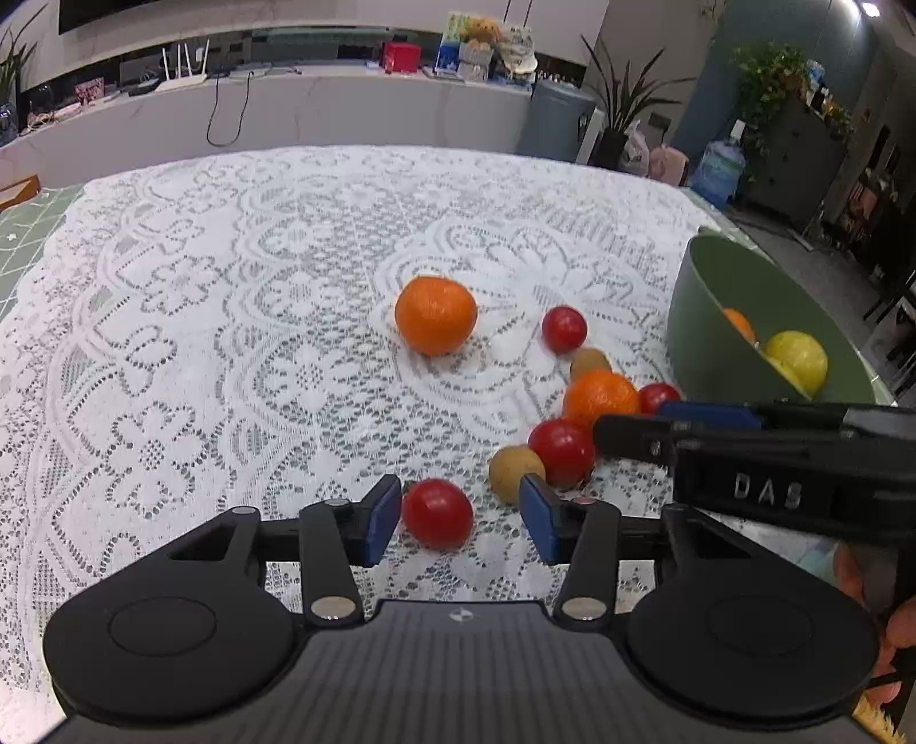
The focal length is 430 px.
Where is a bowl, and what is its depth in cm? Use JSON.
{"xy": [717, 368], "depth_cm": 22.4}
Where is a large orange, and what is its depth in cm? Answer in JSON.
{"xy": [434, 311], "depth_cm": 22.7}
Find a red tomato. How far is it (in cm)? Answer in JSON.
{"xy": [437, 513], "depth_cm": 16.7}
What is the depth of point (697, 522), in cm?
8.5
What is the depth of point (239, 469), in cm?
18.1
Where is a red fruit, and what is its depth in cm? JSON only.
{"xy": [564, 329], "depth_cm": 26.3}
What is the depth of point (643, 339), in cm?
30.9
